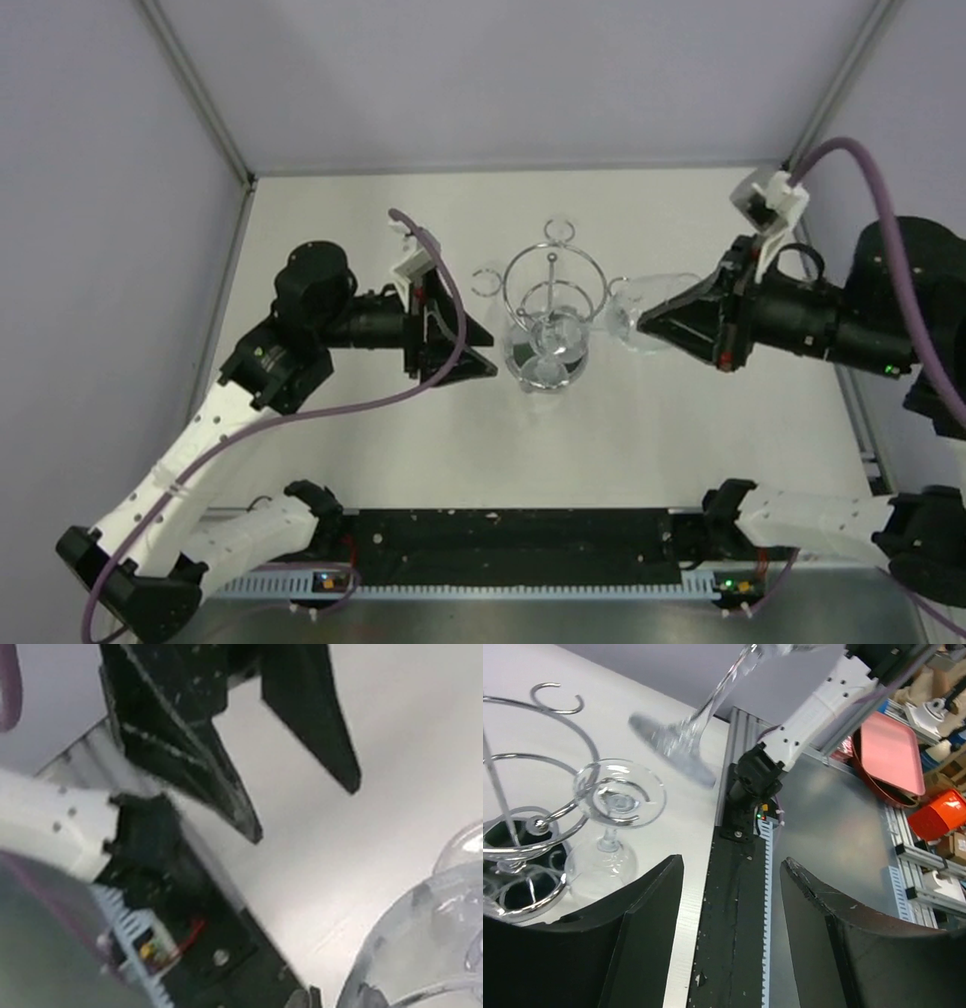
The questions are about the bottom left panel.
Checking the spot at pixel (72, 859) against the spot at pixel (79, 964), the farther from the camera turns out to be the spot at pixel (79, 964).
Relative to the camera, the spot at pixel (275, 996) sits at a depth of sixty-six centimetres.
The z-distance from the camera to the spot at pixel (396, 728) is seventy-five centimetres.
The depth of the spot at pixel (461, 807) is sixty-seven centimetres.
